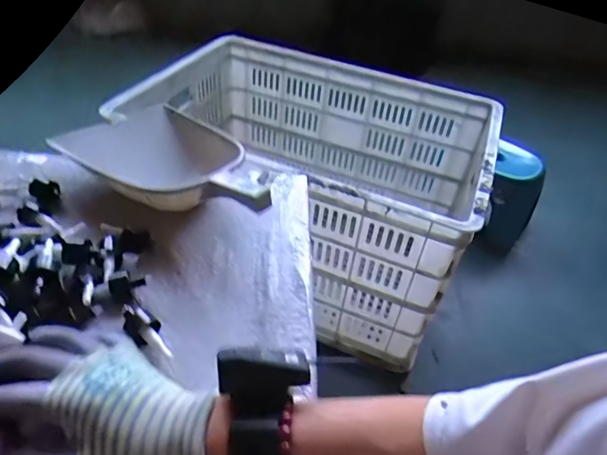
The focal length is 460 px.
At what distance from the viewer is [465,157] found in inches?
43.92

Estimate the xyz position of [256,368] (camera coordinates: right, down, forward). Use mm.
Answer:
(-36, 107, 348)

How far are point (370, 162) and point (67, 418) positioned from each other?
3.180 feet

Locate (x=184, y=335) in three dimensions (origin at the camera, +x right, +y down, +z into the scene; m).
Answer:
(-0.121, 0.110, 0.464)

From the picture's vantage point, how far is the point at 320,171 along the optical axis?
4.211 ft

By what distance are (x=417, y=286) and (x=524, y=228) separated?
2.682 ft

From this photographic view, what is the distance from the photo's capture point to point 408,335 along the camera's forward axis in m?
0.87

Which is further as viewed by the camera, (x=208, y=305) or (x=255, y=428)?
(x=208, y=305)

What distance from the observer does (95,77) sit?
1591 millimetres

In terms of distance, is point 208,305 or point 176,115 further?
point 176,115

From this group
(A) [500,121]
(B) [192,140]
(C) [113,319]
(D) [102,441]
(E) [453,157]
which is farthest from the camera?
(E) [453,157]

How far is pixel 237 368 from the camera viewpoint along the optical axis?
347 mm

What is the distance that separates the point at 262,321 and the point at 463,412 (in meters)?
0.23

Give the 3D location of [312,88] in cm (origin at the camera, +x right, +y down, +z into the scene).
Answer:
(2.2, -34.5, 113.5)

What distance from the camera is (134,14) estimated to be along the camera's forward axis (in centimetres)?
189.3

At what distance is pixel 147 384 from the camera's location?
368 millimetres

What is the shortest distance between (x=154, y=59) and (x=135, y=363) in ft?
4.94

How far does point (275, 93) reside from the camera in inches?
46.54

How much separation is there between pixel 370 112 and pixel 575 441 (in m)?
0.95

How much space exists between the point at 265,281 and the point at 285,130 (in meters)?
0.79

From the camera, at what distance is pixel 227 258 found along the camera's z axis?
55.7cm

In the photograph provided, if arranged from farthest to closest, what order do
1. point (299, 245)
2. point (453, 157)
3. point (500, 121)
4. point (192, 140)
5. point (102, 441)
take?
point (453, 157) > point (500, 121) > point (192, 140) > point (299, 245) > point (102, 441)
